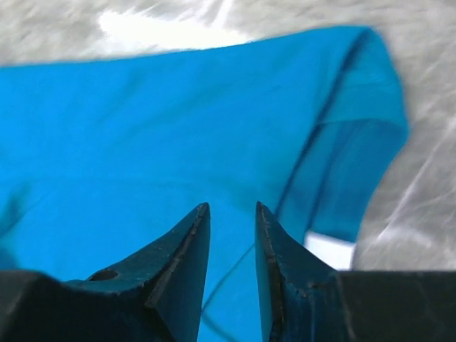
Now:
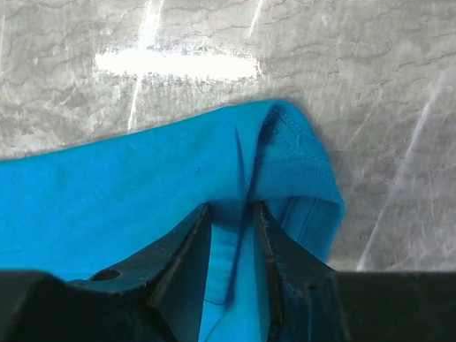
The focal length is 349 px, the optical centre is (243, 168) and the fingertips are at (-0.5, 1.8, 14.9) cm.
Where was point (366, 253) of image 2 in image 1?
[413, 184]
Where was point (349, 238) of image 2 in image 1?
[401, 168]
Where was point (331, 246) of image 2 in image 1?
[383, 174]
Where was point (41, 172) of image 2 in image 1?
[109, 75]
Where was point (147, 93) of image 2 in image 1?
[237, 9]
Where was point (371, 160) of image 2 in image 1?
[437, 97]
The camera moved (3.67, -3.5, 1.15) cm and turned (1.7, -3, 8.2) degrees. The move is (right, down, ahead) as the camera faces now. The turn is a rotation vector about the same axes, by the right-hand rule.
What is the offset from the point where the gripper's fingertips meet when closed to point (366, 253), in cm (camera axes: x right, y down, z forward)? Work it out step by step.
In image 1: (413, 184)
Lens distortion: small
Without the rotation = (413, 184) rotated by (-1.7, 3, -8.2) degrees = (438, 168)
Parallax in y = 168 - 253 = -85 px
Pixels from centre = 168 - 168 = 0 px
Depth = (focal length * move down - pixels from centre * move ahead) / parallax = (349 * (-3.5) - 0 * 1.15) / (-85) = (-1221.5 - 0) / (-85) = -1221.5 / (-85) = 14.4 cm
Right of the camera = (x - centre x) * depth / focal length = (366 - 243) * 14.4 / 349 = 5.1 cm
Down from the camera = (y - centre y) * depth / focal length = (253 - 168) * 14.4 / 349 = 3.5 cm
Offset = (right, down, depth) - fingertips = (5.1, 3.5, 14.4) - (-0.5, 1.8, 14.9) = (5.6, 1.7, -0.5) cm
Is that point where the fingertips would close? no
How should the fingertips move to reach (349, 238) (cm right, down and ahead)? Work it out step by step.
In image 1: (401, 168)
Lens distortion: small
Without the rotation = (401, 168) rotated by (-1.7, 3, -8.2) degrees = (422, 154)
Parallax in y = 154 - 238 = -84 px
Pixels from centre = 154 - 168 = -14 px
Depth = (focal length * move down - pixels from centre * move ahead) / parallax = (349 * (-3.5) - (-14) * 1.15) / (-84) = (-1221.5 - (-16.1)) / (-84) = -1205.4 / (-84) = 14.4 cm
Right of the camera = (x - centre x) * depth / focal length = (349 - 243) * 14.4 / 349 = 4.4 cm
Down from the camera = (y - centre y) * depth / focal length = (238 - 168) * 14.4 / 349 = 2.9 cm
Offset = (right, down, depth) - fingertips = (4.4, 2.9, 14.4) - (-0.5, 1.8, 14.9) = (4.9, 1.1, -0.5) cm
Is that point where the fingertips would close? maybe
